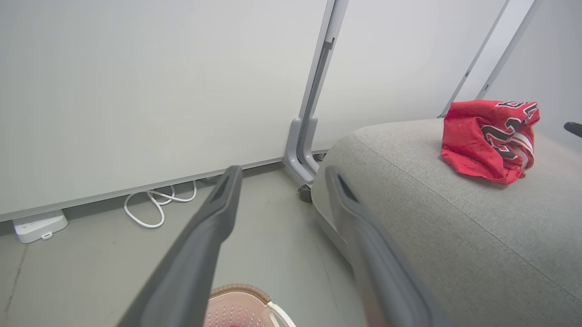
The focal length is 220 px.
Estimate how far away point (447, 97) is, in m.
1.301
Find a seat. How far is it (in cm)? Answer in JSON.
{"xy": [485, 235], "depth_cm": 31.5}
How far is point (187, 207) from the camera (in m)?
0.656
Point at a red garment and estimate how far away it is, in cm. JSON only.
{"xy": [488, 133], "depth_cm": 39.6}
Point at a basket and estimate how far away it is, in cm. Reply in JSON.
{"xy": [241, 305], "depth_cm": 36.4}
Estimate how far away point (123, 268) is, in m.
0.480
